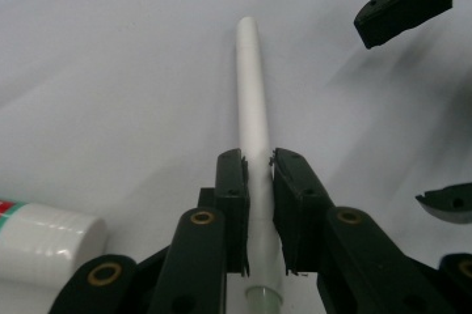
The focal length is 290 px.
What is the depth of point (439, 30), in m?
0.194
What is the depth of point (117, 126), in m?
0.139
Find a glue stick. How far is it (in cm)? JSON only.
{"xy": [26, 242], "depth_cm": 9.0}
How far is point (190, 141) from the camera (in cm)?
13.9
